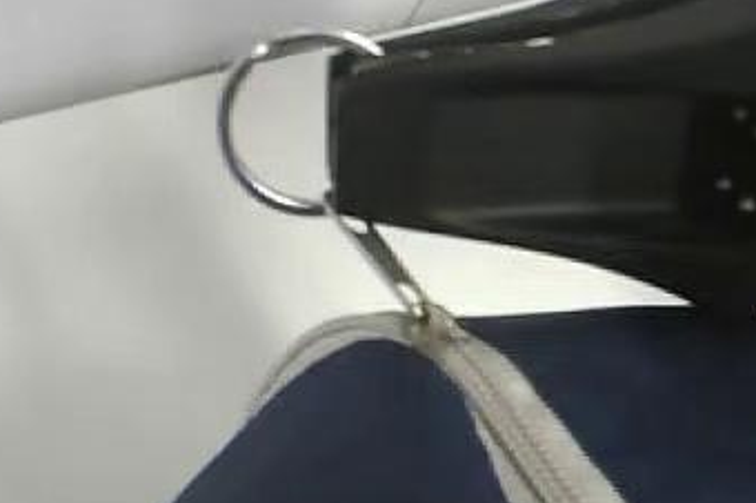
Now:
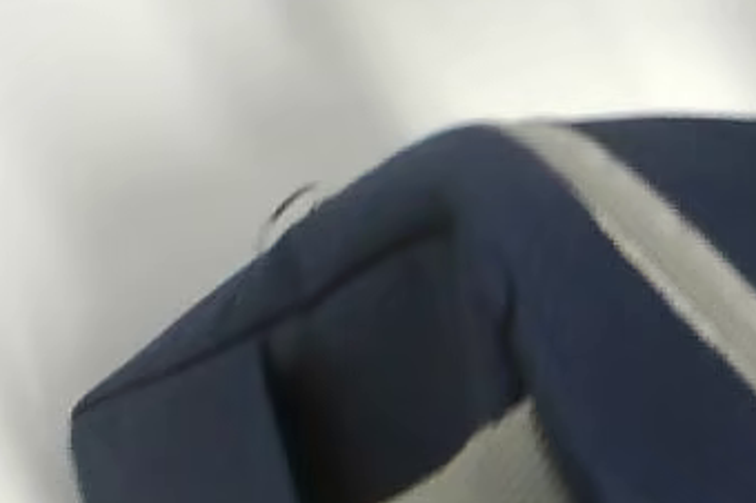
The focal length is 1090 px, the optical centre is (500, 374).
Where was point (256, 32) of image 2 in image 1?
[80, 300]
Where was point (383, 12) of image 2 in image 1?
[232, 267]
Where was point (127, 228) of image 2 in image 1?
out of view
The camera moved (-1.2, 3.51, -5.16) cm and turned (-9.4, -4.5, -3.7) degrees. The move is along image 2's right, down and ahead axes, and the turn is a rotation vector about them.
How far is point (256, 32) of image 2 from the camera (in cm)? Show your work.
In image 1: (80, 300)
Lens distortion: small
Corrected for the turn = (80, 300) rotated by (9.4, 4.5, 3.7) degrees = (177, 97)
Parallax in x = 177 - 256 = -79 px
Pixels from centre = 177 - 500 = -323 px
Depth = (focal length · move right - pixels from centre · move ahead) / parallax = (1090 · (-1.2) - (-323) · (-5.16)) / (-79) = (-1308 - 1666.68) / (-79) = -2974.68 / (-79) = 37.7 cm
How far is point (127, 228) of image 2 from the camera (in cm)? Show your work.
In image 1: out of view, so can't triangulate
Estimated depth ≈ 34.7 cm
